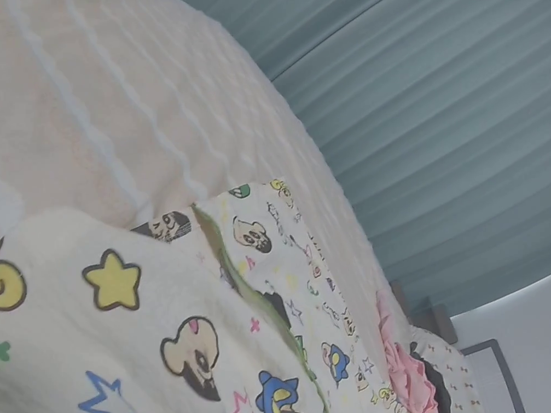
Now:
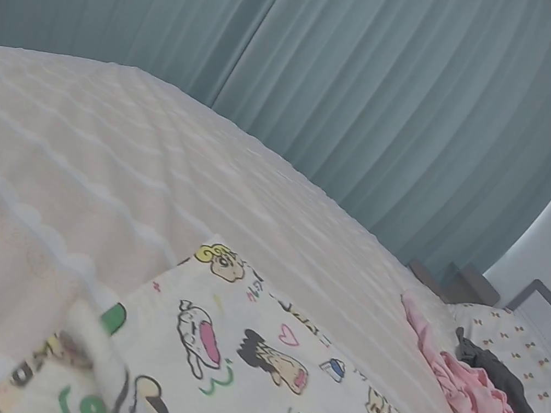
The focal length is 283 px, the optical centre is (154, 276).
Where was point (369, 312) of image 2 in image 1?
[352, 280]
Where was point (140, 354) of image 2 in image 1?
[255, 212]
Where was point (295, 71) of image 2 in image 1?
[356, 80]
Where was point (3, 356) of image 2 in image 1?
[201, 183]
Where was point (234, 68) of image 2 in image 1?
[304, 56]
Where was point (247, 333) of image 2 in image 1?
[293, 235]
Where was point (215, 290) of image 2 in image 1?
[278, 208]
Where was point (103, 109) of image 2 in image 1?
[209, 58]
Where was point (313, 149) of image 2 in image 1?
[345, 153]
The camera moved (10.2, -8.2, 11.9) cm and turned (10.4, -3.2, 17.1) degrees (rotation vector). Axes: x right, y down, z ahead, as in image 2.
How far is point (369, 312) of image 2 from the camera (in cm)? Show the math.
In image 1: (352, 280)
Lens distortion: too large to triangulate
Depth ~ 37.0 cm
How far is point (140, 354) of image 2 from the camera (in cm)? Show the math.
In image 1: (255, 212)
Lens distortion: small
With the camera's turn undone = (255, 212) rotated by (-10.4, 3.2, -17.1) degrees = (254, 234)
Parallax in y = 234 - 354 = -120 px
Pixels from centre = 234 - 276 = -42 px
Depth = (focal length * move down - pixels from centre * move ahead) / parallax = (283 * (-8.2) - (-42) * 11.9) / (-120) = (-2320.6 - (-499.8)) / (-120) = -1820.8 / (-120) = 15.2 cm
